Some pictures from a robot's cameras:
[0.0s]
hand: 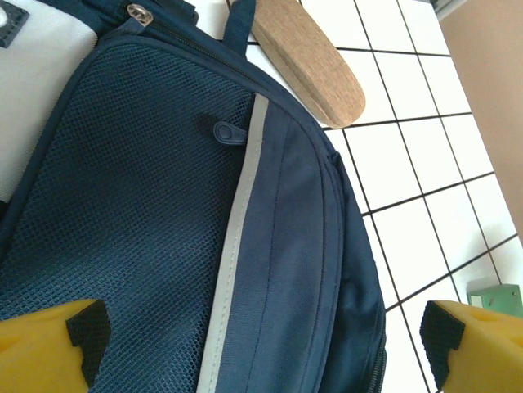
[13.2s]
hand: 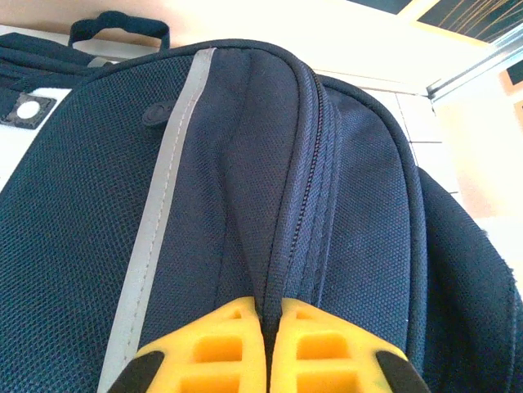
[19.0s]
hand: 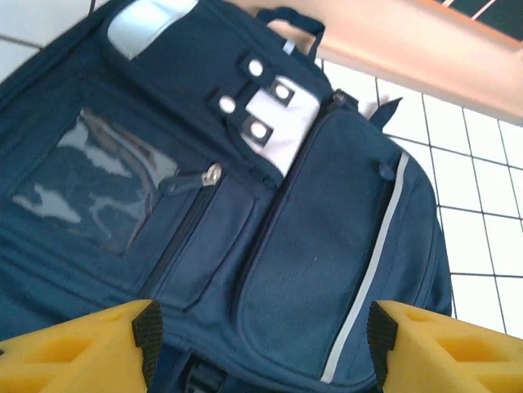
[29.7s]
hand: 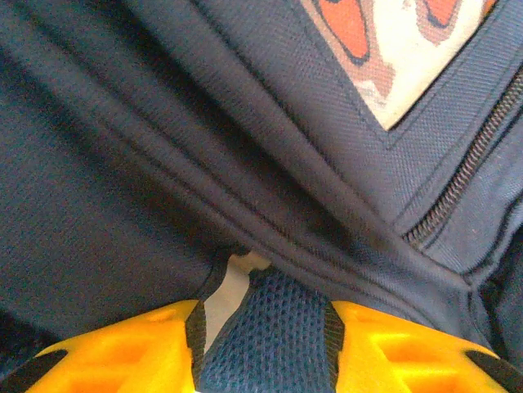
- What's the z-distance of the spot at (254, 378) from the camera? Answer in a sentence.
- From the lens, the spot at (254, 378) is about 9.9 centimeters away.
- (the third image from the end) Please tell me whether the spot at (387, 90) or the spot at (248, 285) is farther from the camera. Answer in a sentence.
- Out of the spot at (387, 90) and the spot at (248, 285), the one further from the camera is the spot at (387, 90).
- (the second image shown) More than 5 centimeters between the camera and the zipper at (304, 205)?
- yes
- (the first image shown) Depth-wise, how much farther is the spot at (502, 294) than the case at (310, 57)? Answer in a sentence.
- The distance from the camera to the spot at (502, 294) exceeds that to the case at (310, 57) by 7.7 centimeters.
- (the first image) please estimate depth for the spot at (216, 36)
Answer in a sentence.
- Along the camera's viewing axis, the spot at (216, 36) is 30.9 centimeters out.
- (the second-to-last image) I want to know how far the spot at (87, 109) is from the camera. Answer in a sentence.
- In camera coordinates, the spot at (87, 109) has a depth of 23.2 centimeters.
